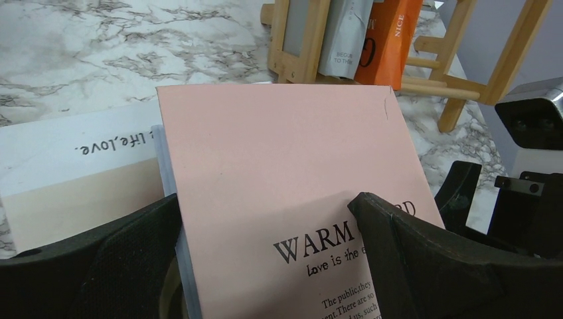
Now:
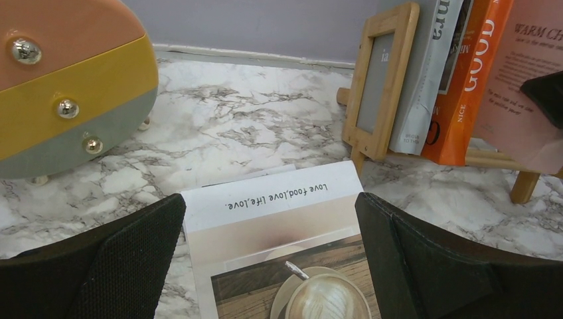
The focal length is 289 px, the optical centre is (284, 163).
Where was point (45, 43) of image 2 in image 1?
out of view
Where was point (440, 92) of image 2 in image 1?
[376, 1]
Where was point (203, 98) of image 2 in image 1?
[77, 11]
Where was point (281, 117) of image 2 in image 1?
[191, 41]
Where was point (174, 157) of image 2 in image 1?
[39, 94]
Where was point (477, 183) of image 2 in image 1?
[408, 113]
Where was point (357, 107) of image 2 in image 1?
[283, 27]
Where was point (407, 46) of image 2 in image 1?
out of view
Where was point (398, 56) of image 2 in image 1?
out of view
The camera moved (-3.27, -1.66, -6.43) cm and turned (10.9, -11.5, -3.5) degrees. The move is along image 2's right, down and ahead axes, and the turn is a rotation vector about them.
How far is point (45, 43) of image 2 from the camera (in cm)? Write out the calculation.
Match in image 1: out of view, so can't triangulate
Depth by eye ≈ 25.5 cm
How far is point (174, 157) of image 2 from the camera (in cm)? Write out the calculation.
Match in image 1: (39, 94)
Lens distortion: small
Corrected for the turn = (39, 94) rotated by (-10.9, 11.5, 3.5) degrees = (132, 145)
Parallax in x = 132 - 174 = -42 px
Pixels from centre = 132 - 284 = -152 px
Depth = (focal length · move right - pixels from centre · move ahead) / parallax = (289 · (-3.27) - (-152) · (-6.43)) / (-42) = (-945.03 - 977.36) / (-42) = -1922.39 / (-42) = 45.8 cm
